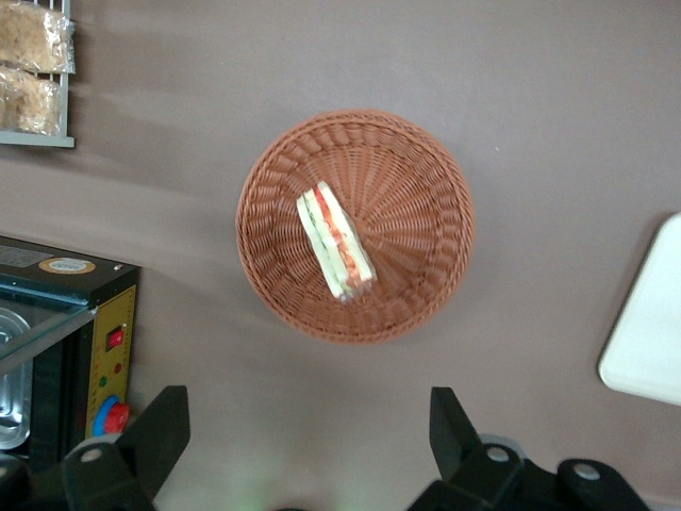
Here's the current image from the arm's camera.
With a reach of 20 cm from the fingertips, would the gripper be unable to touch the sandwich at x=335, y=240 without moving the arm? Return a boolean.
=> true
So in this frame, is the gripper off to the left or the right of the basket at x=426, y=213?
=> left
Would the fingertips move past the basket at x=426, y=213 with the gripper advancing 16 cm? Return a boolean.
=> false
